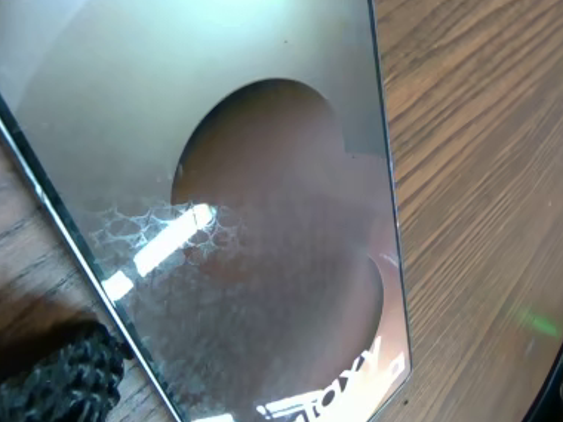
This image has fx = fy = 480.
claw alignment to the phone located at 166,52 (centimeters): left by 3, up by 5
